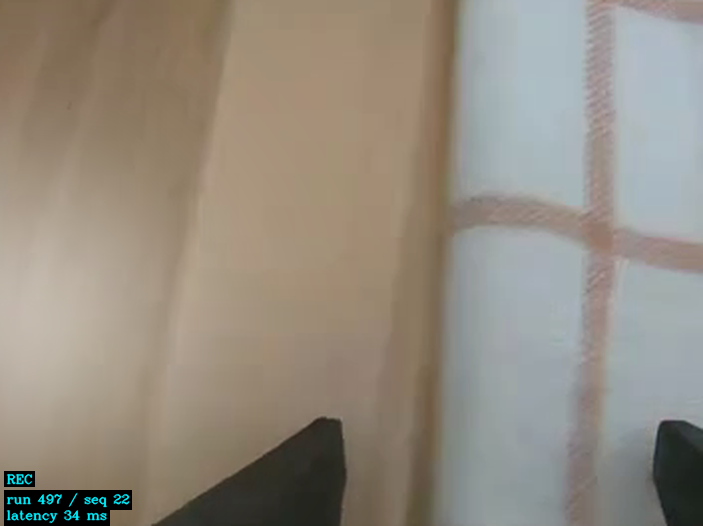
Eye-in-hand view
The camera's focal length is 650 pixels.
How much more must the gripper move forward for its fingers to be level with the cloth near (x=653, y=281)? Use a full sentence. In the pointing direction, the distance still to close between the jaws and the cloth near (x=653, y=281) is 24 millimeters.
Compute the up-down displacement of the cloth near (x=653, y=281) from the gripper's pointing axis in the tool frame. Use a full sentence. The vertical component of the cloth near (x=653, y=281)'s offset from the gripper axis, in the wrist image, is 23 millimeters up.
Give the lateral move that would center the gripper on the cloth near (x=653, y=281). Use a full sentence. The side offset from the fingertips to the cloth near (x=653, y=281) works out to 29 millimeters to the right.
